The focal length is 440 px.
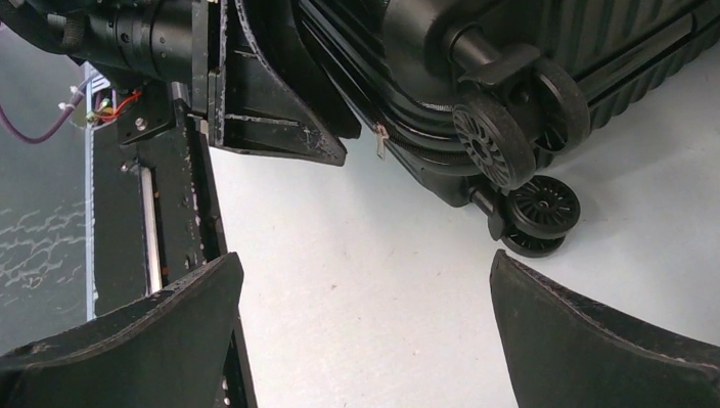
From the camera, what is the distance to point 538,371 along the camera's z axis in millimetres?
104

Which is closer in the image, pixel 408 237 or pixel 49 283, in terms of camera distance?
pixel 408 237

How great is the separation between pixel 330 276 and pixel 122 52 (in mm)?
228

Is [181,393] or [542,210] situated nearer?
[181,393]

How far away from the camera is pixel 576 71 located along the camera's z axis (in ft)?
0.891

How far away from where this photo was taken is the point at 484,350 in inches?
12.90

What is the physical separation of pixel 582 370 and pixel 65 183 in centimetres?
58.3

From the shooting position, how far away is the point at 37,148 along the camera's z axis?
559 millimetres

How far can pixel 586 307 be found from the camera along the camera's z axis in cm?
9.6

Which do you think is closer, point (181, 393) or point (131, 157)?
point (181, 393)

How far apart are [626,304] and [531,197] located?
10.6 centimetres

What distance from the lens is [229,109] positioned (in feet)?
0.912

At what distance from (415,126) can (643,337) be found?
0.216 m

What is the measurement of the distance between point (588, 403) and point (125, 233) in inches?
18.74

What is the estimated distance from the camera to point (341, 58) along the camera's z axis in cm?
30.3

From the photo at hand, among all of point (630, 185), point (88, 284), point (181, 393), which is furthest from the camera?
point (88, 284)

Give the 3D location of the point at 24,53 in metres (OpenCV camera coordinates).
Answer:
(-0.499, -0.223, 0.663)

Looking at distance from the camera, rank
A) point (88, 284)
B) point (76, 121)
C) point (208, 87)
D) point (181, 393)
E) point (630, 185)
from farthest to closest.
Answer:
point (76, 121) → point (88, 284) → point (630, 185) → point (208, 87) → point (181, 393)

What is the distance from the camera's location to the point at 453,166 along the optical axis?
29.6 cm

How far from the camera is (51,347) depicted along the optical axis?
0.075 meters

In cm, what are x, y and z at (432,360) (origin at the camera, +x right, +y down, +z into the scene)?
(5.5, 12.0, 33.4)

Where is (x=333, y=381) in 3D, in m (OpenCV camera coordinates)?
(-0.021, 0.140, 0.344)

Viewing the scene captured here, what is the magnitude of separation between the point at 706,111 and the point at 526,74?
29.1cm
